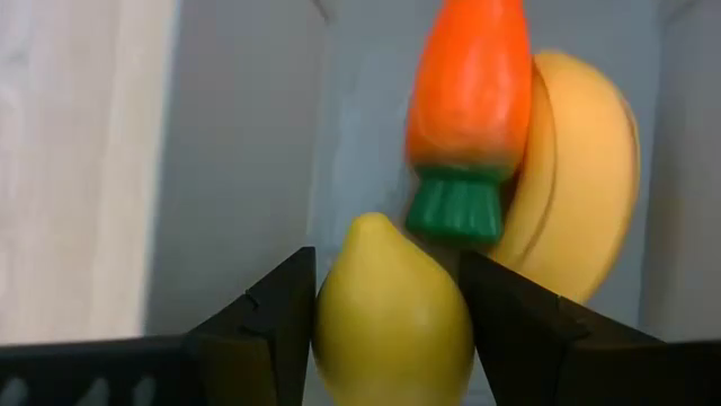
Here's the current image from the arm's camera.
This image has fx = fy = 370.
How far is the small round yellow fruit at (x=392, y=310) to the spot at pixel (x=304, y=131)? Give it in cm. 8.3
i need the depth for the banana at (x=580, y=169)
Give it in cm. 9.9
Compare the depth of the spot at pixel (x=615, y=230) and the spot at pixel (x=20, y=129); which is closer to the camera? spot at pixel (x=615, y=230)
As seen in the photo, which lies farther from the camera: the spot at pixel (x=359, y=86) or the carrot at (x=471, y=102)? spot at pixel (x=359, y=86)
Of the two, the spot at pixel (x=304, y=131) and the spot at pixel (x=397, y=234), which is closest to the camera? spot at pixel (x=397, y=234)
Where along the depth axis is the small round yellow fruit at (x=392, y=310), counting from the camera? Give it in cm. 9.2
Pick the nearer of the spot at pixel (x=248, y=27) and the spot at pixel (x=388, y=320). spot at pixel (x=388, y=320)
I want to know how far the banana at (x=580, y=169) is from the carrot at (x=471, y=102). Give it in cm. 3.5
